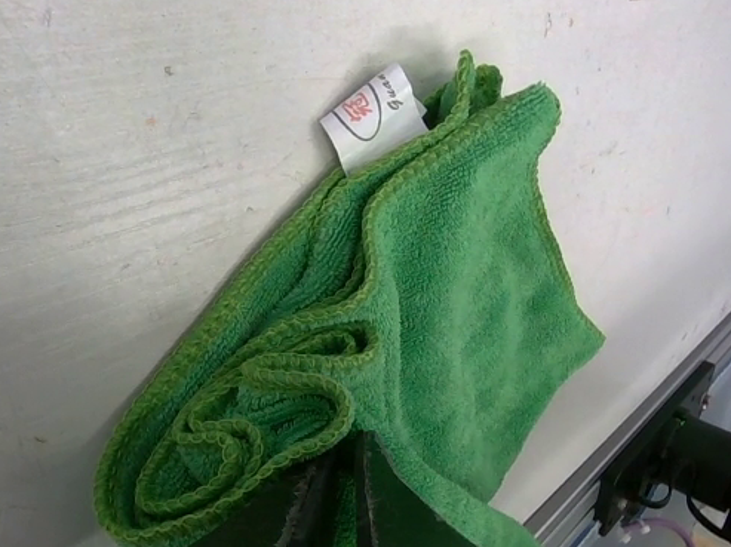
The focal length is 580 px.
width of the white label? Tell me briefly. Maybe 1.6 cm.
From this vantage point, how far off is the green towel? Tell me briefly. Looks like 16.7 cm.
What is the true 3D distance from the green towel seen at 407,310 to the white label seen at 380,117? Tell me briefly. Roughly 5.3 cm in a straight line.
